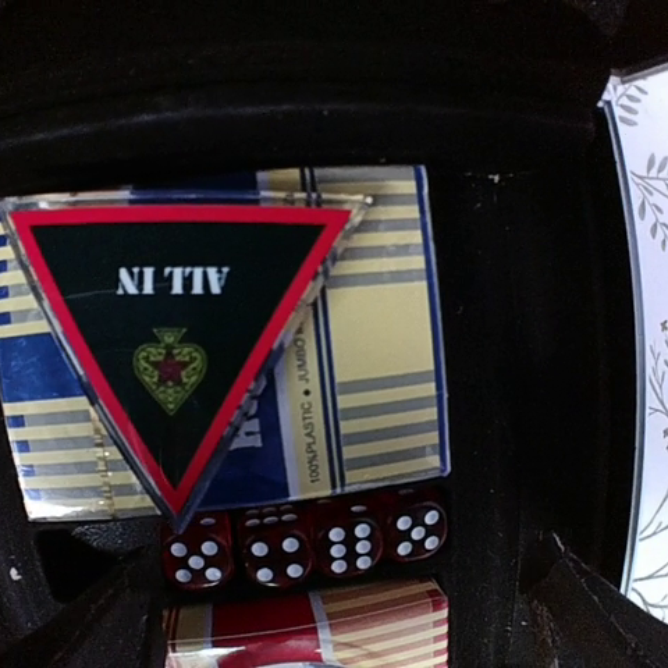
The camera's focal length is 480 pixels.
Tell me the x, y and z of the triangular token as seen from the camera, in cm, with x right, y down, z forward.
[-2.8, -0.5, 7.4]
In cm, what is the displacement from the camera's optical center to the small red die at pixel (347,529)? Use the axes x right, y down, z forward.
[0.2, 4.4, 10.0]
